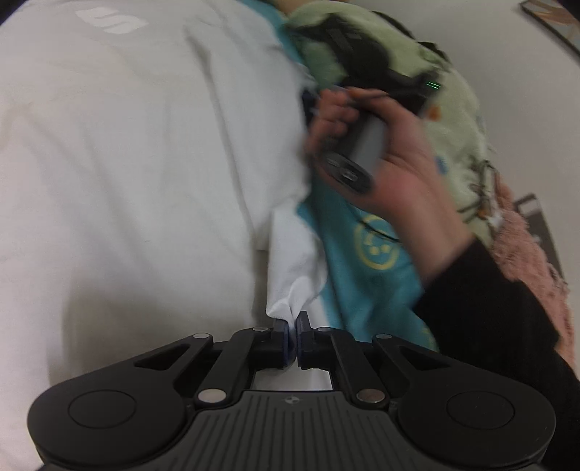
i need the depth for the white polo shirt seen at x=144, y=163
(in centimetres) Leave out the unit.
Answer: 15.4
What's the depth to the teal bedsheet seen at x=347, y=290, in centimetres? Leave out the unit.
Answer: 26.0
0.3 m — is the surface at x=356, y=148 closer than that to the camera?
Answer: Yes.
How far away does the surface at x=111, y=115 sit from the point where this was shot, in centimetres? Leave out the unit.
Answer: 14.4
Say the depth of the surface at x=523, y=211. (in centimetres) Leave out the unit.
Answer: 54.9
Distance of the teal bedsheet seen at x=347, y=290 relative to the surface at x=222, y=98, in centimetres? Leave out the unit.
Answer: 21.3
